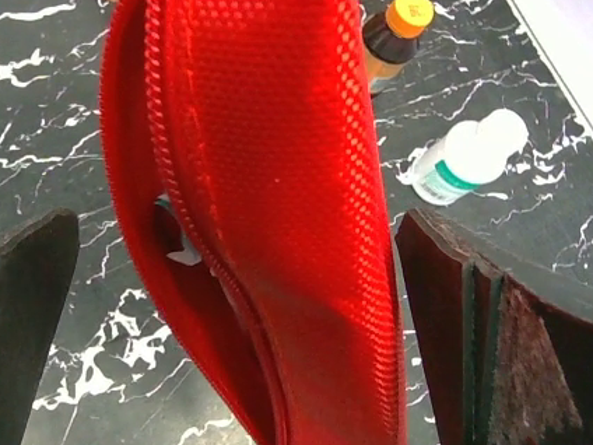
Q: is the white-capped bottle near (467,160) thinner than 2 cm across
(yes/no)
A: no
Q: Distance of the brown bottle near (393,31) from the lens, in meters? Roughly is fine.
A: About 0.38 m.
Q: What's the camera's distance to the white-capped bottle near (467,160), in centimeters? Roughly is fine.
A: Around 37 cm.
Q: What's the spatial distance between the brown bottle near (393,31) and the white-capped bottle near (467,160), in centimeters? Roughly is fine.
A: Just about 10 cm.
